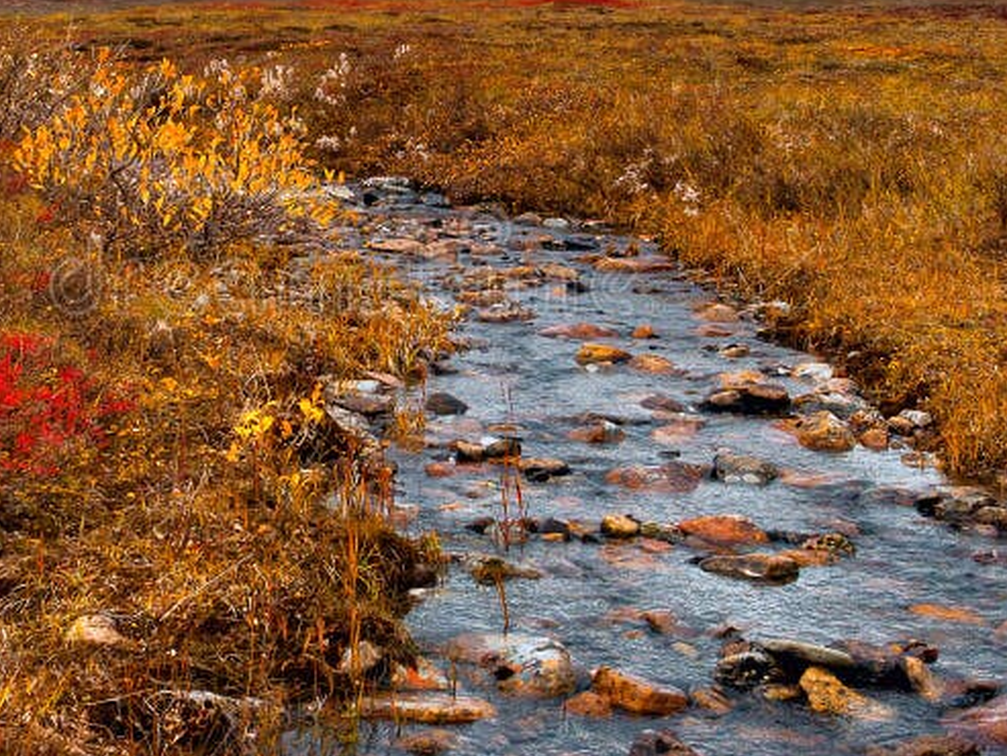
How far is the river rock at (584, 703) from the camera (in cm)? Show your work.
Opposite edges: (562, 706), (611, 706)
Actual size ≈ 23.3 cm
Apparent size = 611 - 562 = 49 px
Focal length ≈ 1060 px
Distance from the camera = focal length · actual size / apparent size = 1060 · 23.3 / 49 = 504.0 cm
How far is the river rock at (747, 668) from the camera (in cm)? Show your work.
Opposite edges: (715, 677), (777, 661)
Actual size ≈ 32.3 cm
Apparent size = √((777 - 715)² + (677 - 661)²) = 64 px
Distance from the camera = focal length · actual size / apparent size = 1060 · 32.3 / 64 = 535.0 cm
